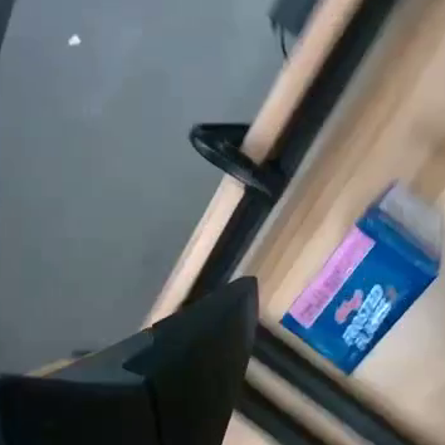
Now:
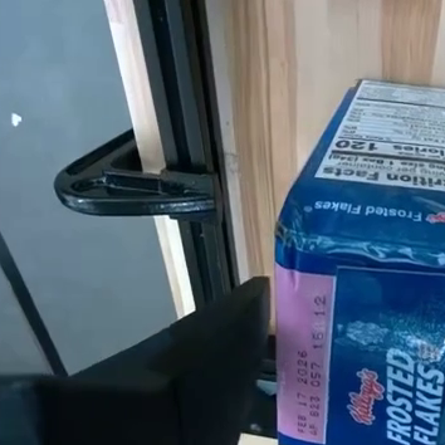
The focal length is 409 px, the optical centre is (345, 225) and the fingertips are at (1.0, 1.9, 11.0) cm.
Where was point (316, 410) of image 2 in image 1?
[319, 304]
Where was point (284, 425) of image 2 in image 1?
[298, 306]
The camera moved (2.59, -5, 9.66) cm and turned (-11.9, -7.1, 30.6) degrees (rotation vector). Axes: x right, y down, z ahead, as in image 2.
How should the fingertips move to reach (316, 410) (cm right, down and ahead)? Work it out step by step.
Same point in image 1: (319, 304)
Lens distortion: small
Without the rotation = (319, 304) rotated by (11.9, 7.1, -30.6) degrees = (389, 211)
Parallax in y = 211 - 410 = -199 px
Pixels from centre = 211 - 225 = -14 px
Depth = (focal length * move down - pixels from centre * move ahead) / parallax = (409 * (-5) - (-14) * 9.66) / (-199) = (-2045 - (-135.24)) / (-199) = -1909.76 / (-199) = 9.6 cm
Right of the camera = (x - centre x) * depth / focal length = (316 - 345) * 9.6 / 409 = -0.7 cm
Down from the camera = (y - centre y) * depth / focal length = (410 - 225) * 9.6 / 409 = 4.3 cm
From the fingertips = (right, down, depth) - fingertips = (-0.7, 4.3, 9.6) - (1.0, 1.9, 11.0) = (-1.7, 2.4, -1.4) cm
Between the fingers? no
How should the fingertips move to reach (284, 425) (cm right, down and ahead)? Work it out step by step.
Same point in image 1: (298, 306)
Lens distortion: small
Without the rotation = (298, 306) rotated by (11.9, 7.1, -30.6) degrees = (372, 223)
Parallax in y = 223 - 425 = -202 px
Pixels from centre = 223 - 225 = -2 px
Depth = (focal length * move down - pixels from centre * move ahead) / parallax = (409 * (-5) - (-2) * 9.66) / (-202) = (-2045 - (-19.32)) / (-202) = -2025.68 / (-202) = 10.0 cm
Right of the camera = (x - centre x) * depth / focal length = (284 - 345) * 10.0 / 409 = -1.5 cm
Down from the camera = (y - centre y) * depth / focal length = (425 - 225) * 10.0 / 409 = 4.9 cm
From the fingertips = (right, down, depth) - fingertips = (-1.5, 4.9, 10.0) - (1.0, 1.9, 11.0) = (-2.5, 3.0, -1.0) cm
Between the fingers? no
